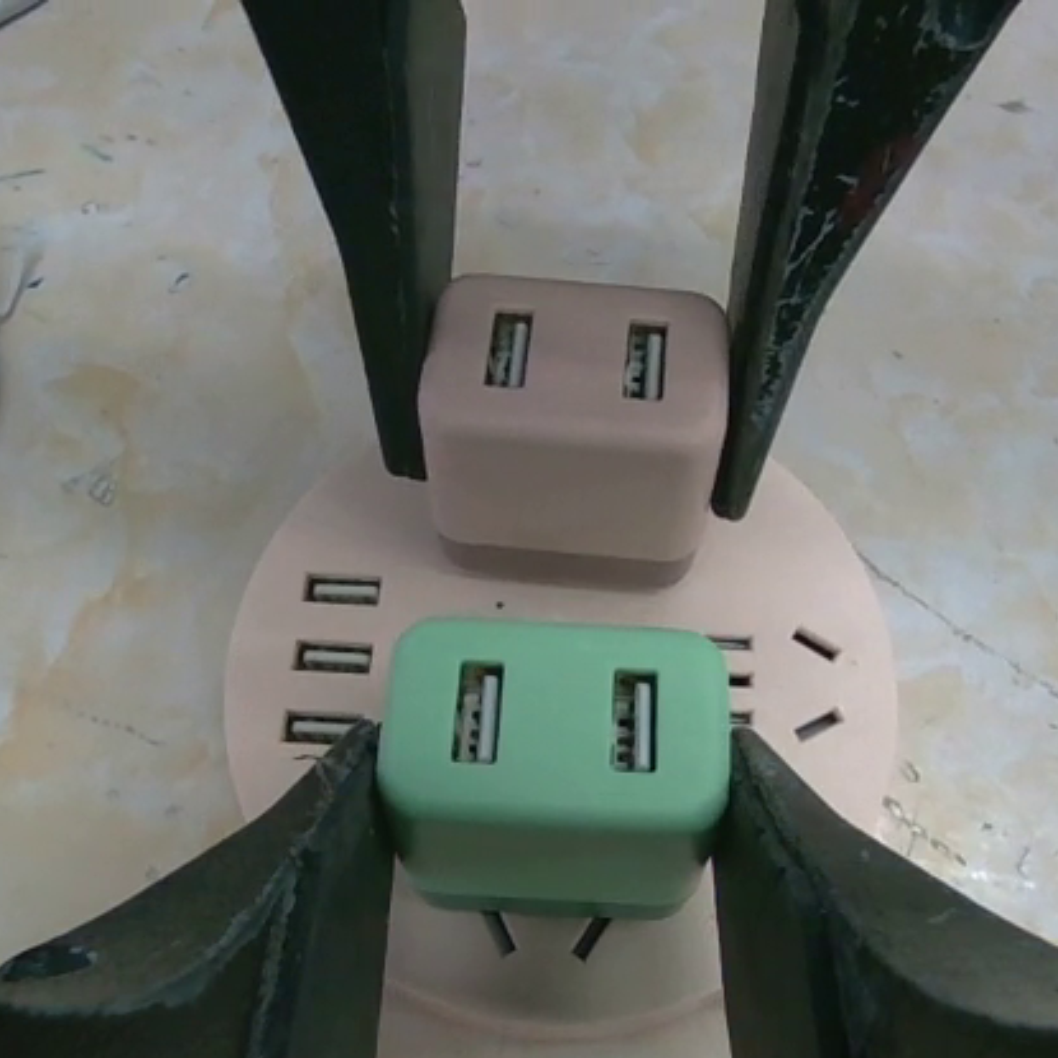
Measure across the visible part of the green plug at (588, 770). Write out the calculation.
Real size ≈ 3.9 cm
Endpoints: (378, 759), (727, 778)
Size in pixels = √((727 − 378)² + (778 − 759)²) = 350 px
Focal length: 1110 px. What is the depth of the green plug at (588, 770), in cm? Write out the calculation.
Depth = focal length × real size ÷ size in pixels = 1110 × 3.9 ÷ 350 = 12.4 cm
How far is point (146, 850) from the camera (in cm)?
19.6
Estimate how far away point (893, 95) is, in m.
0.11
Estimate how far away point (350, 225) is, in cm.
13.1
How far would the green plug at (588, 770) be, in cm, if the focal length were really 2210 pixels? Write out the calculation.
Depth = focal length × real size ÷ size in pixels = 2210 × 3.9 ÷ 350 = 24.6 cm
